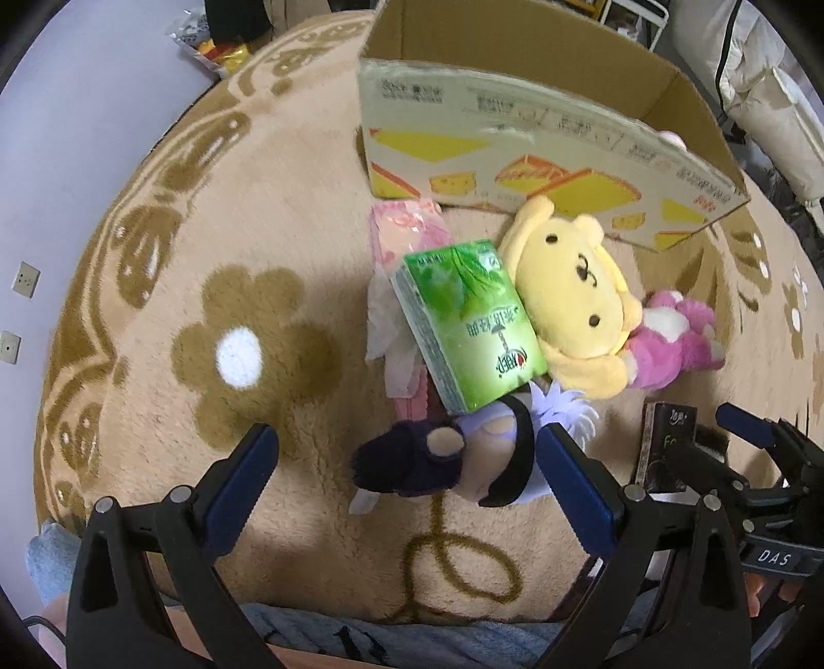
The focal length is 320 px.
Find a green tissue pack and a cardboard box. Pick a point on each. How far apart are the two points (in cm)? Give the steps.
Green tissue pack: pixel (470, 326), depth ~ 13.3 cm
Cardboard box: pixel (490, 103), depth ~ 10.4 cm
Difference in the image plane ~ 9.4 cm
Depth difference = 13.3 - 10.4 = 2.9 cm
Straight-line distance = sqrt(difference in the image plane**2 + depth difference**2) = sqrt(9.4**2 + 2.9**2) = 9.8 cm
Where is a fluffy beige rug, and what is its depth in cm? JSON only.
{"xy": [233, 245], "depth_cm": 19.0}
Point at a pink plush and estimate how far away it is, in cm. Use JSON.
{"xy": [673, 340], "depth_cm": 14.5}
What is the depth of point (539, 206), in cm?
15.7
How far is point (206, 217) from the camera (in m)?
0.20
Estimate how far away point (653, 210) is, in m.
0.15
